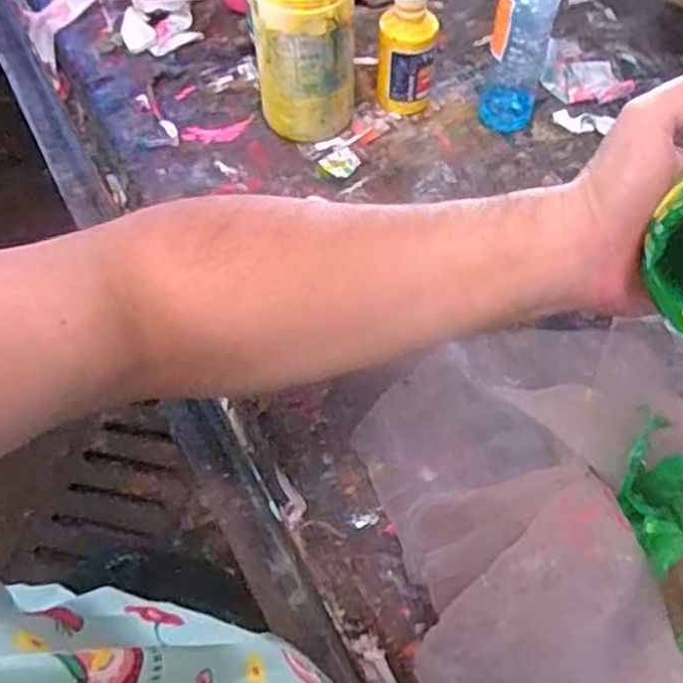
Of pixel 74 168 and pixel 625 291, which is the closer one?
pixel 625 291

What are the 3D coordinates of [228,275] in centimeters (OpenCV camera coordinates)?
(-5.3, -3.3, 35.8)

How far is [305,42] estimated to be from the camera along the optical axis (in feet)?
2.178

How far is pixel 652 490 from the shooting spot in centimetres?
41.7

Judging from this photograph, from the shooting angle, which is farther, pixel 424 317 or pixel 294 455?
pixel 294 455

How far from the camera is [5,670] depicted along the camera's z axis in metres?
0.257

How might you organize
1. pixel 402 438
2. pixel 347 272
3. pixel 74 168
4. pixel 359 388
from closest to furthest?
pixel 347 272 → pixel 402 438 → pixel 359 388 → pixel 74 168

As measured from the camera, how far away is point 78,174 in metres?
0.779

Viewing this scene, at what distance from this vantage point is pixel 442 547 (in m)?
0.440

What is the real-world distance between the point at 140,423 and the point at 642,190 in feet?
1.588

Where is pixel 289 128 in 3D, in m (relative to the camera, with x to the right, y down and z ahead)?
(-0.051, -0.223, 0.762)

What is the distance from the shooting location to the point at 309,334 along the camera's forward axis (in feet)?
1.212

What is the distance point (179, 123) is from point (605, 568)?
2.162 ft

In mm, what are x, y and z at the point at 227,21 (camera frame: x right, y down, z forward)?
(-134, -387, 887)

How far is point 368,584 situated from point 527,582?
183 millimetres

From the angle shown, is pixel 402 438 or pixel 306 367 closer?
pixel 306 367

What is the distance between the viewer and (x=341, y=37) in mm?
672

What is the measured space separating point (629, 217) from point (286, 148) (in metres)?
0.491

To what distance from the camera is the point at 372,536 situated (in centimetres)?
54.1

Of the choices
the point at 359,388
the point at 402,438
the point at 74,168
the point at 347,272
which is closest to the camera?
the point at 347,272

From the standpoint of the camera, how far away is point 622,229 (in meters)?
0.357

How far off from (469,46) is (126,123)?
412 millimetres

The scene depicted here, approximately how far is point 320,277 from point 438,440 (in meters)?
0.203
